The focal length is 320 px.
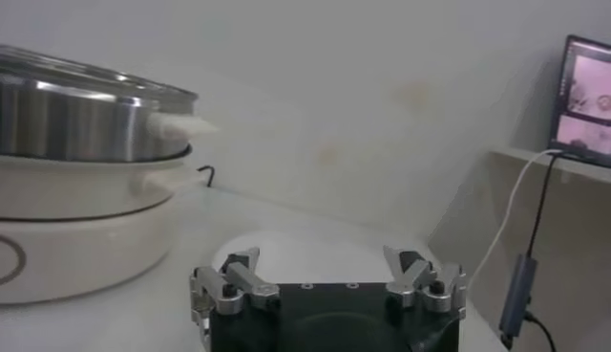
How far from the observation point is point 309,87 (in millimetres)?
703

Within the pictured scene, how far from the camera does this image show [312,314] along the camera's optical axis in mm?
142

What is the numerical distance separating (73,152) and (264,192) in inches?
19.69

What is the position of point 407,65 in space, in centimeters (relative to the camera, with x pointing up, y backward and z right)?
(25.5, -68.9, 21.8)

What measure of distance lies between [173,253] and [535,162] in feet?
2.07

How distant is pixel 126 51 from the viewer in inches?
27.41

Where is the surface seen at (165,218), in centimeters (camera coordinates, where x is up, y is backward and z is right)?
(-4.6, -39.0, -17.7)

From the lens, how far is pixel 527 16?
67.0 centimetres

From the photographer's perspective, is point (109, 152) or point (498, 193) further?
point (498, 193)

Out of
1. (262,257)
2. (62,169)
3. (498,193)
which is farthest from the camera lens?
(498,193)

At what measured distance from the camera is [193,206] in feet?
2.05

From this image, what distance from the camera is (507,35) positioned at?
0.68 metres

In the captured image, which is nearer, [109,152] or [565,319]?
[109,152]

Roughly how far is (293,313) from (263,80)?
0.63 meters

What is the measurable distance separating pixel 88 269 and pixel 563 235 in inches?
35.96

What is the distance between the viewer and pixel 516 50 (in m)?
0.68

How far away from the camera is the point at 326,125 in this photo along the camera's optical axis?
2.363ft

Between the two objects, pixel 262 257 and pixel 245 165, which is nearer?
pixel 262 257

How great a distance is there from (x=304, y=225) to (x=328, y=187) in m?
0.13

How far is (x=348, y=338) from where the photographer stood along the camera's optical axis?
0.12 m

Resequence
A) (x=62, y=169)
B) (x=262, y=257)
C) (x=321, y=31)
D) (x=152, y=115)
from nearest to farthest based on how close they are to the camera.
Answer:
1. (x=62, y=169)
2. (x=152, y=115)
3. (x=262, y=257)
4. (x=321, y=31)

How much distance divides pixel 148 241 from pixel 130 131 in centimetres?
13.6

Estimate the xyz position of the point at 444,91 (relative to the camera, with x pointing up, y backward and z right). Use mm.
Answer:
(202, -701, 305)
